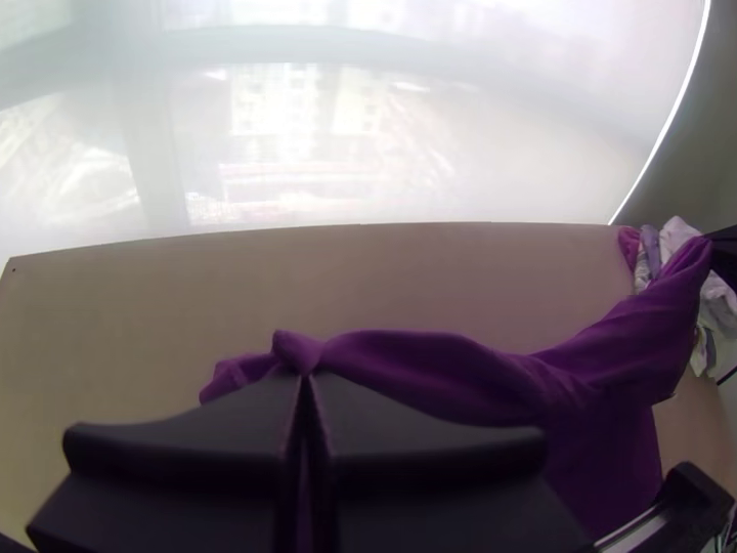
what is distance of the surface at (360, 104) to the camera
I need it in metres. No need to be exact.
around 0.57 m
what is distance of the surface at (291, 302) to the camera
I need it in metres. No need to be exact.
around 0.36 m
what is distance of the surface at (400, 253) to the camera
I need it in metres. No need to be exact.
around 0.44 m
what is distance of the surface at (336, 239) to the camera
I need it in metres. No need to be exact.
around 0.43 m
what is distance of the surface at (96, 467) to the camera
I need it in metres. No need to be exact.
around 0.03 m
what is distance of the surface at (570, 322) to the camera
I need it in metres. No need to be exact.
around 0.43 m
